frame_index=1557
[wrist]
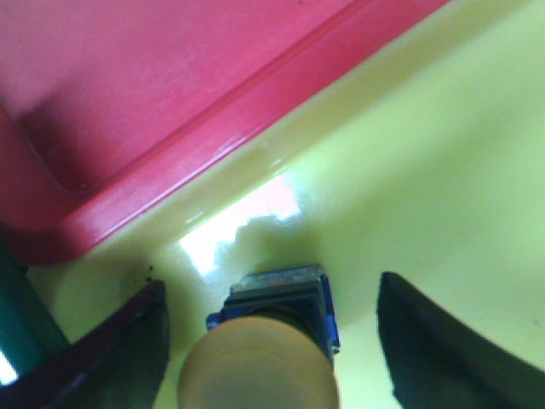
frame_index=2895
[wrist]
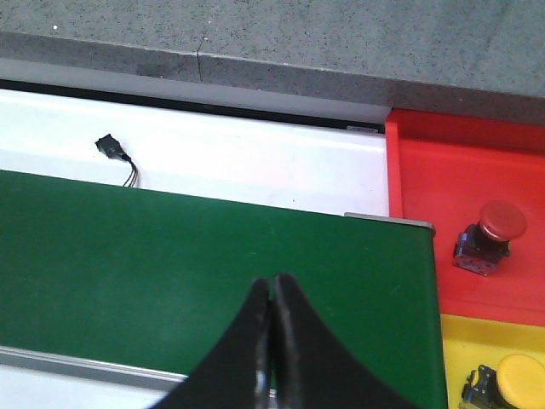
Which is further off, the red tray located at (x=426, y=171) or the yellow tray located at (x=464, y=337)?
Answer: red tray
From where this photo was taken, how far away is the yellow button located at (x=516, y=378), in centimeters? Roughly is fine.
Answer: 28
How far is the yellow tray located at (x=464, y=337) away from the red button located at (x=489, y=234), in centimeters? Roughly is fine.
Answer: 9
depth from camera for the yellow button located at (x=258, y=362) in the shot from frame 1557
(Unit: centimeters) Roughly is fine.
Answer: 9
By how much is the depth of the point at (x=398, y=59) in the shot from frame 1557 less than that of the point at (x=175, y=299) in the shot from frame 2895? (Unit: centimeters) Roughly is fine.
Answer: 17
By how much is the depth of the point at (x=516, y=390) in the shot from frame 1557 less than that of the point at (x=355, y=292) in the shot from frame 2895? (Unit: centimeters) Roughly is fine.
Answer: 26
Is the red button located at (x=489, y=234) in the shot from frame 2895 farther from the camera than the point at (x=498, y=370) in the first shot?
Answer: Yep.
